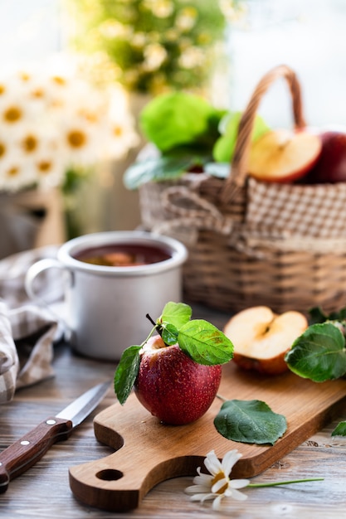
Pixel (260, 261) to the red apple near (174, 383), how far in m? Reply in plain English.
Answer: The actual distance between pixel (260, 261) and the red apple near (174, 383) is close to 0.265 metres.
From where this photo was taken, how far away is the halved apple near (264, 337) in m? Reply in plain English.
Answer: The camera's distance to the halved apple near (264, 337) comes out to 0.989 metres.
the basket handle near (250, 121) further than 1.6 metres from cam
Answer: no
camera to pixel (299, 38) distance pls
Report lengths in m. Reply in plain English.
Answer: The camera sees pixel (299, 38) at a depth of 1.384 metres.
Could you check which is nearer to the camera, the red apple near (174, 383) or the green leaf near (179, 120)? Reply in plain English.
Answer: Between the red apple near (174, 383) and the green leaf near (179, 120), the one that comes first in depth is the red apple.
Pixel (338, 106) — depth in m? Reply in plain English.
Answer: The distance from the camera to pixel (338, 106) is 1.387 metres.
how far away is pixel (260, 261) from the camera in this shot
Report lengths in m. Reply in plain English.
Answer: From the viewpoint of this photo, pixel (260, 261) is 1.098 metres away.
